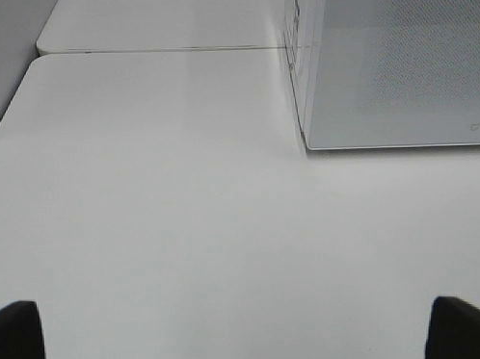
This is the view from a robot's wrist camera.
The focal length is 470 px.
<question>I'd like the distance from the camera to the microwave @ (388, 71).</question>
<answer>Roughly 0.385 m.</answer>
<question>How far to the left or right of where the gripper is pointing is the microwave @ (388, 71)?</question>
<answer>It comes to 0.127 m right.</answer>
